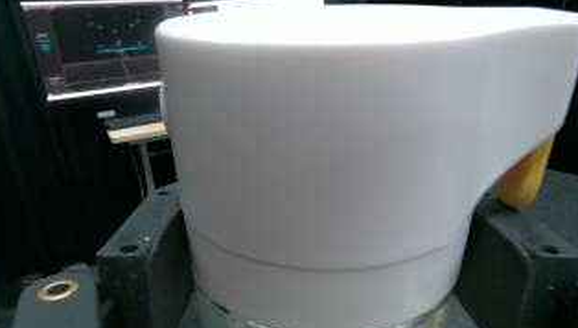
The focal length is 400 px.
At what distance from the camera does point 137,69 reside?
1617 millimetres

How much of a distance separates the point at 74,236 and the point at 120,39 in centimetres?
94.0

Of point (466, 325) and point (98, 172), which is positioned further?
point (98, 172)

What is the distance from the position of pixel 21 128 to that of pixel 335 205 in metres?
1.991

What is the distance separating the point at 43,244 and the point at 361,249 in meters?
2.087

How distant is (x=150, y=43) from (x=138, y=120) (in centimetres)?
35.4

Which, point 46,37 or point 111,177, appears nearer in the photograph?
point 46,37

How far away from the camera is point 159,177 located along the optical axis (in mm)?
1808

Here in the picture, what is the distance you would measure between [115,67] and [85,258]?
0.943m

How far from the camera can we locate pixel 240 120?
48mm

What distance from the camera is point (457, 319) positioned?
204mm

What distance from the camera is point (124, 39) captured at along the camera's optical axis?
5.174 ft

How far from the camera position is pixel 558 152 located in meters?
1.243

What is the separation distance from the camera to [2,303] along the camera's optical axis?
1.333 metres

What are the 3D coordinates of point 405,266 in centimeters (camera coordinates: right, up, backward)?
(1.6, -1.4, -5.5)

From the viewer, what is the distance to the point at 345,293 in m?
0.055

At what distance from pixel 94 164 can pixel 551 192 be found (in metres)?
1.850

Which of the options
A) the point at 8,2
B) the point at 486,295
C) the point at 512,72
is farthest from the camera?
the point at 8,2

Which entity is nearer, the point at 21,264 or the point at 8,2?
the point at 8,2

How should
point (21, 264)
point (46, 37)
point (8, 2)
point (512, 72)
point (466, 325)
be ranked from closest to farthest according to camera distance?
point (512, 72), point (466, 325), point (46, 37), point (8, 2), point (21, 264)

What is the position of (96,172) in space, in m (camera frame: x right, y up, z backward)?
(-0.895, -0.039, -1.825)

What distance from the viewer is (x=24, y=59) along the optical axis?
1653 mm

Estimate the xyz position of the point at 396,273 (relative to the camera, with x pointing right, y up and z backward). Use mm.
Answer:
(15, -15, -55)
